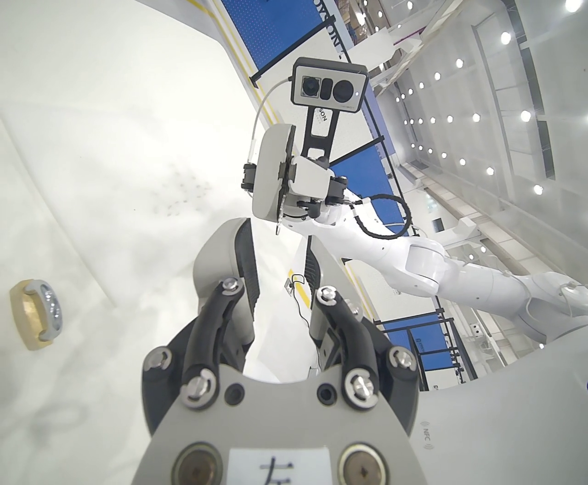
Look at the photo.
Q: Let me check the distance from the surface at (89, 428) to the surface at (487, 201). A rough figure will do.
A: about 7.3 meters
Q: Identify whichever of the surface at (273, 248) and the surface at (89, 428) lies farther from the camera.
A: the surface at (273, 248)
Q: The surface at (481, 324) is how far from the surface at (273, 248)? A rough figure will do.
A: about 5.6 meters
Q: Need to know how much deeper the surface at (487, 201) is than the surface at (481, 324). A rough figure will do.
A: about 1.0 meters
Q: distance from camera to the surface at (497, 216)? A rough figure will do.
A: about 4.9 meters
